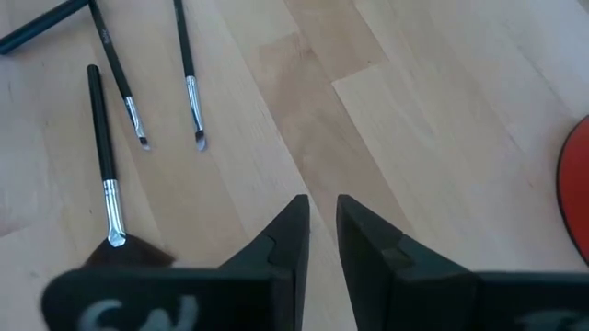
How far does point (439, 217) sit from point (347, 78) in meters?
0.111

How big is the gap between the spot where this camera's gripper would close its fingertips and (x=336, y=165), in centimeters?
8.8

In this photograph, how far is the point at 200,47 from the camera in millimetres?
214

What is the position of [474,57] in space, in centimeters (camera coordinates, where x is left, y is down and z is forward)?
(-13.2, -8.0, 21.8)

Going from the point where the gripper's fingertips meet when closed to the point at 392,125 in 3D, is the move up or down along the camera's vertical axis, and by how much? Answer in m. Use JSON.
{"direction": "up", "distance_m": 0.046}

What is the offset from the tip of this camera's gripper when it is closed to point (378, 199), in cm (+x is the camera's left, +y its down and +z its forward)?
(-4.2, 0.3, 7.9)

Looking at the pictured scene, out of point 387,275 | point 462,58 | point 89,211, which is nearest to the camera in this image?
point 387,275

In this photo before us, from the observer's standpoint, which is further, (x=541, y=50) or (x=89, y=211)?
(x=541, y=50)

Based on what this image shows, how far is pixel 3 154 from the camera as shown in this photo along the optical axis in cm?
18.8

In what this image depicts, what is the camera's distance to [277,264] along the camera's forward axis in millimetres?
61

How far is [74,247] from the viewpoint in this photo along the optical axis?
0.573ft

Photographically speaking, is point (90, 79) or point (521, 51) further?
point (521, 51)

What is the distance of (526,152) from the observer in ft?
0.655

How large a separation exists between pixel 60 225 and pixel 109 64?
11.1 cm

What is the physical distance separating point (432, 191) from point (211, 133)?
148 mm

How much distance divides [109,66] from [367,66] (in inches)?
7.19

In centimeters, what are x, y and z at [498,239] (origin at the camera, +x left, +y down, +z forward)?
(-12.6, 4.6, 18.4)

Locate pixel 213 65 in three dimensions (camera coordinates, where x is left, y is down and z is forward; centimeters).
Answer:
(5.7, -7.1, 21.0)

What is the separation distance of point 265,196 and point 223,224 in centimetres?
3.1

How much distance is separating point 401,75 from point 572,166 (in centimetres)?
12.2

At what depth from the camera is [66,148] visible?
19.1 cm

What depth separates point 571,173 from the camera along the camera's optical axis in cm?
18.6

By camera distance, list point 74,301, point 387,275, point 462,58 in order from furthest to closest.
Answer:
point 462,58, point 387,275, point 74,301

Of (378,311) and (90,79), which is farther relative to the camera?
(90,79)

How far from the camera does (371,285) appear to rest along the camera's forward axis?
0.072m

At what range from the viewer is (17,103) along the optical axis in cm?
19.8

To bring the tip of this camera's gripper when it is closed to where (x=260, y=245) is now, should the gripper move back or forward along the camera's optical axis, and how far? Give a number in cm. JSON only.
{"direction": "back", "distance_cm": 4.0}
